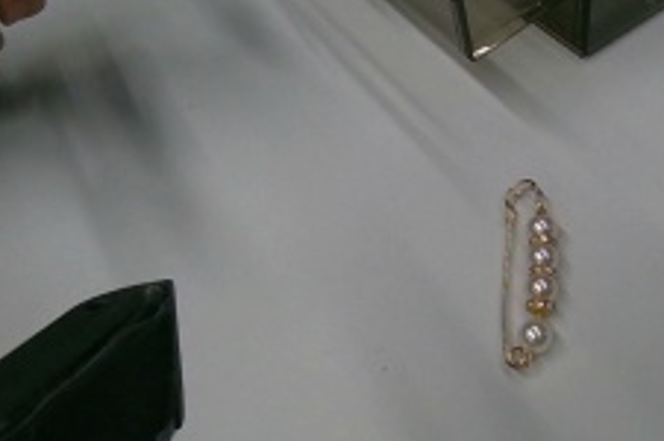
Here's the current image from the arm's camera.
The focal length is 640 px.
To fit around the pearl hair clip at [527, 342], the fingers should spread 0.02 m.
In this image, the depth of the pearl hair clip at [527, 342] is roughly 0.22 m.
